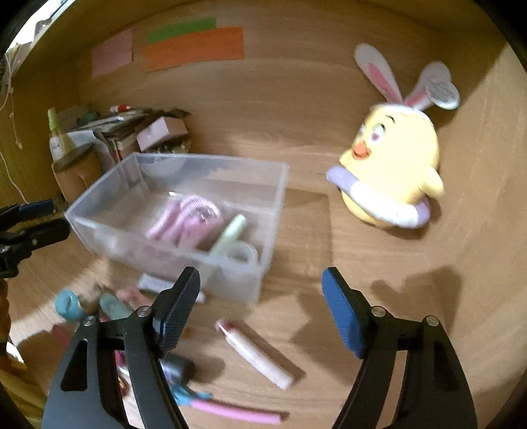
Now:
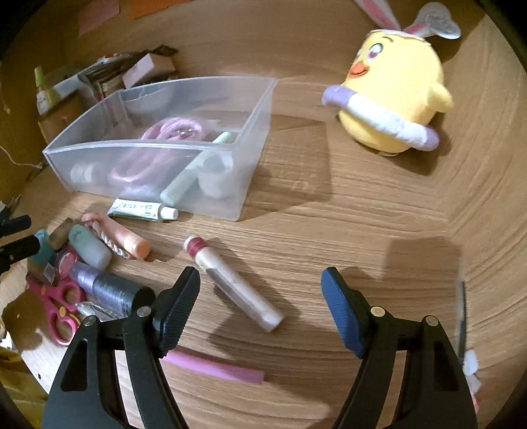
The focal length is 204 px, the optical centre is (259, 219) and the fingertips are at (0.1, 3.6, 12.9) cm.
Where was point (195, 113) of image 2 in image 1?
[207, 182]
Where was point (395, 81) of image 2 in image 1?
[394, 167]
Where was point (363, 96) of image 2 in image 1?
[365, 184]
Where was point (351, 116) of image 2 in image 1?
[353, 201]
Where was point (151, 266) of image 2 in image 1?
[186, 341]
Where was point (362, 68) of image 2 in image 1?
[364, 150]
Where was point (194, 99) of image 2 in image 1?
[207, 168]
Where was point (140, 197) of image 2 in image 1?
[168, 275]
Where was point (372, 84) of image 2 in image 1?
[373, 170]
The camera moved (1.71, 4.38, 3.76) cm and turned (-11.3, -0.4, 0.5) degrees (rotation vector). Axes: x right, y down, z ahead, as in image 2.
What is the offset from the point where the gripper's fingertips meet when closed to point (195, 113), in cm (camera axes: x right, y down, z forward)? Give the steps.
Match in image 1: (207, 182)
Lens distortion: too large to triangulate
Estimated depth ≈ 24.6 cm
Right of the camera ≈ -8.9 cm
Down from the camera ≈ -14.7 cm
From the fingertips = (right, down, depth) − fingertips = (-8.9, -14.7, 24.6) − (0.1, 3.6, 12.9) = (-9.0, -18.3, 11.7) cm
Between the fingers? no
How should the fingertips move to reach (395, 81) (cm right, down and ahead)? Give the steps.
Match in image 1: (394, 167)
Lens distortion: too large to triangulate
Estimated depth ≈ 13.8 cm
Right of the camera ≈ 14.0 cm
Down from the camera ≈ -14.2 cm
From the fingertips = (right, down, depth) − fingertips = (14.0, -14.2, 13.8) − (0.1, 3.6, 12.9) = (13.9, -17.8, 0.9) cm
Between the fingers? no
